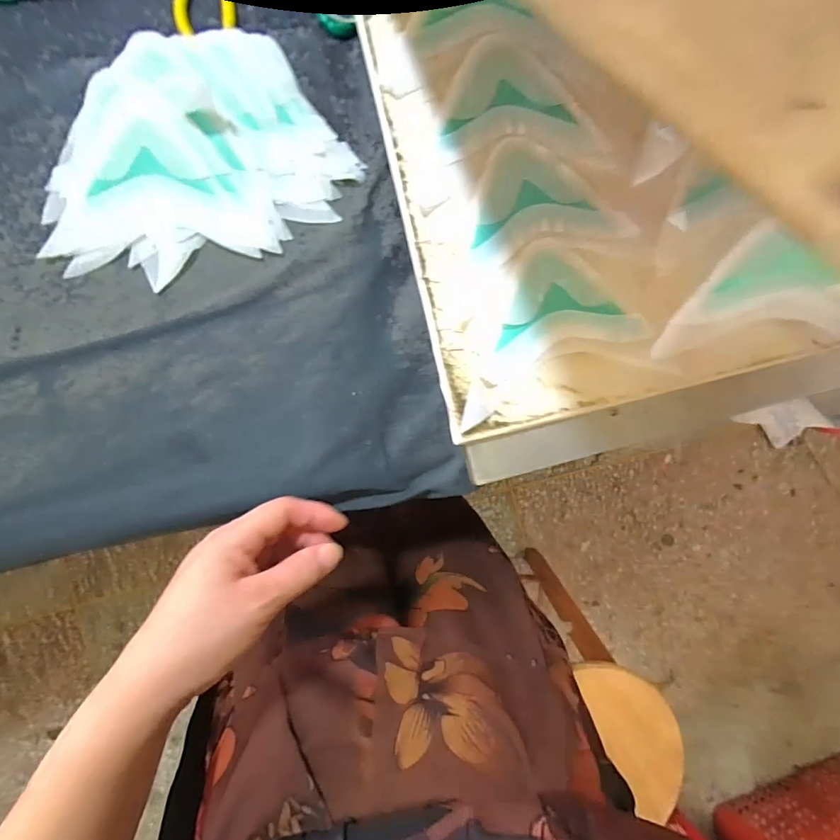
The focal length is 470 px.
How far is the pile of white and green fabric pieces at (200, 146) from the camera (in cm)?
41.7
